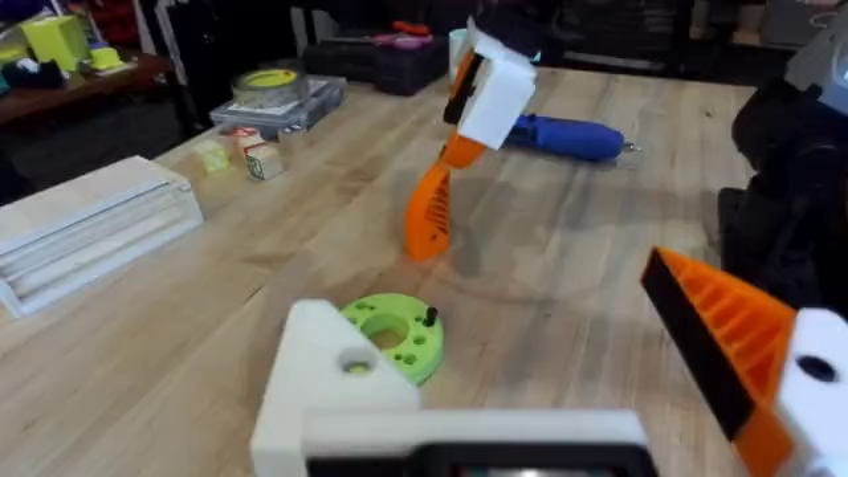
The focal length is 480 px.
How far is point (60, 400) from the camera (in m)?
0.349
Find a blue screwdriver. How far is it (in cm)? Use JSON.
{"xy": [587, 141], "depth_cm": 59.0}
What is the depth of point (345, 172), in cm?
61.3
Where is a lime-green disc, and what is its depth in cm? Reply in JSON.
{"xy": [387, 312], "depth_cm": 38.1}
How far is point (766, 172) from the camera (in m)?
0.372
